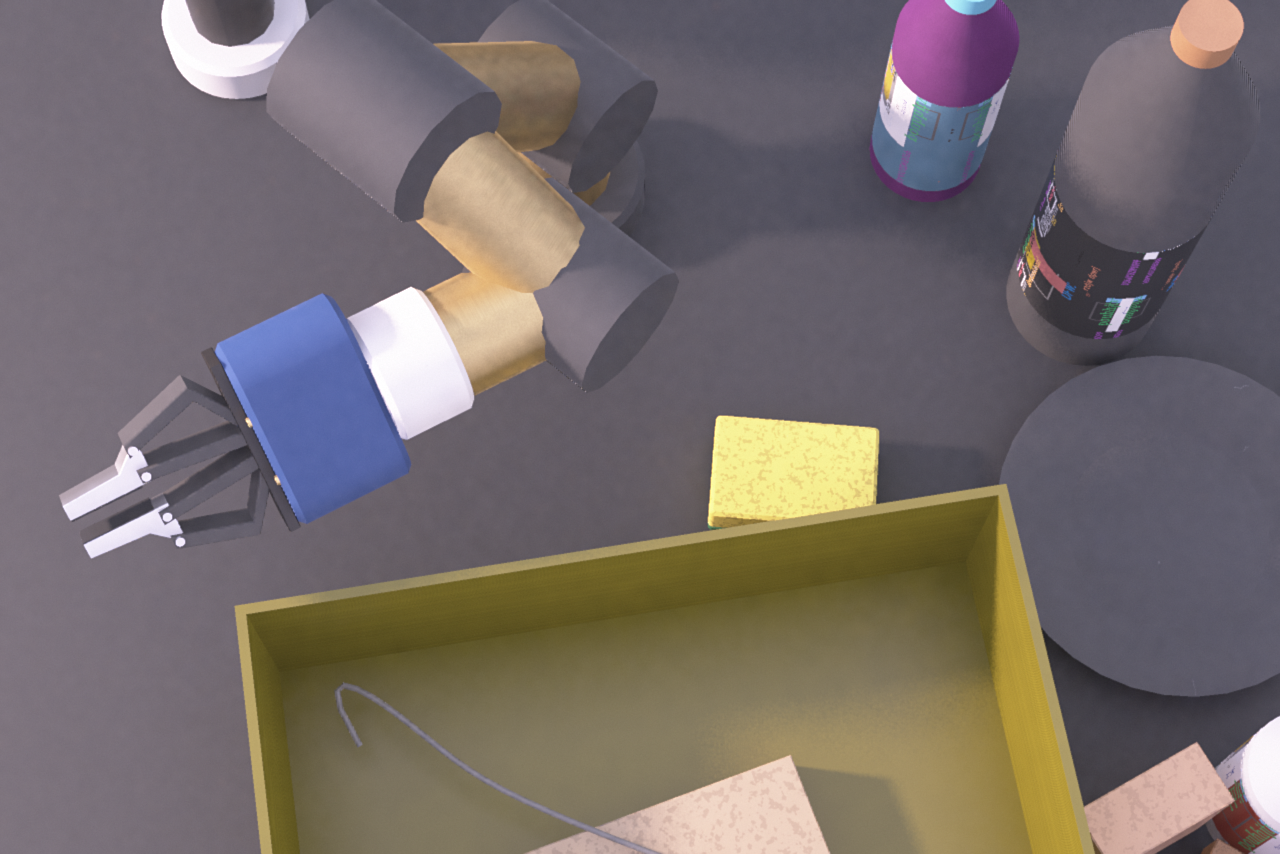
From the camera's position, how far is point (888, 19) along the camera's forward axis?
1380 millimetres

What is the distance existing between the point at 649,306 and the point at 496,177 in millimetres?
107

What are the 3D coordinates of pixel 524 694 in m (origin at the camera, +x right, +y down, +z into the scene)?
(-0.064, 0.148, 1.224)

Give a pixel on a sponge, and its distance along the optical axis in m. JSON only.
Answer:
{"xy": [789, 470], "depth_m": 1.243}

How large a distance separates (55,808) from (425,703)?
20.7 centimetres

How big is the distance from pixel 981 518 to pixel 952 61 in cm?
24.7

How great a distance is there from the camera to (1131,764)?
1.216m

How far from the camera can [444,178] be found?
1042 mm

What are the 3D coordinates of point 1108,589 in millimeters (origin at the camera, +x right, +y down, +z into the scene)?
(264, 91, 1247)

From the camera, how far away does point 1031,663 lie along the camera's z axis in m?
1.128

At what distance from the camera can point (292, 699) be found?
1.221m

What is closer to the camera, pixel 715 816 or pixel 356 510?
pixel 715 816

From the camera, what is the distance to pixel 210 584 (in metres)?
1.247

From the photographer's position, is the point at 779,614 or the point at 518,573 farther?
the point at 779,614

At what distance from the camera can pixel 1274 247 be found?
1.327m

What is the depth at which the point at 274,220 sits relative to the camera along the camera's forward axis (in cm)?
132.8

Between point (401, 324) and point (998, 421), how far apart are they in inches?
15.34

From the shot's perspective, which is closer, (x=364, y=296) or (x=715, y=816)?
(x=715, y=816)
